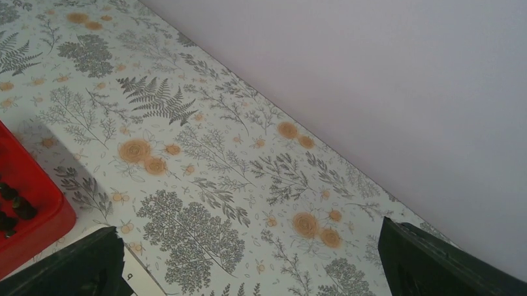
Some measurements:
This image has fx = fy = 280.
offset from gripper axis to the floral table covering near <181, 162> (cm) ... left by 11.7 / down by 14.2
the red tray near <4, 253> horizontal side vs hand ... left
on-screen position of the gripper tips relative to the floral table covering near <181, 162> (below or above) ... below
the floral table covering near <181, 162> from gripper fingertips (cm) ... 35.4
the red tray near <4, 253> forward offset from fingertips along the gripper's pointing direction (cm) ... 12.5
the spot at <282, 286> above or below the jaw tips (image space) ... below
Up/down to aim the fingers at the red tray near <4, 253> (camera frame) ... down
